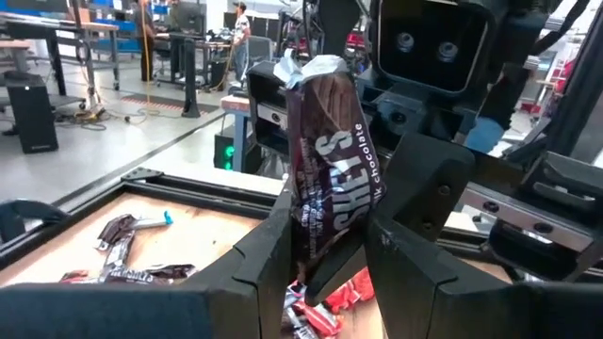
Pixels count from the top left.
From the wrist cam's viewpoint, getting the tool on the dark brown candy at x=335, y=170 means going up.
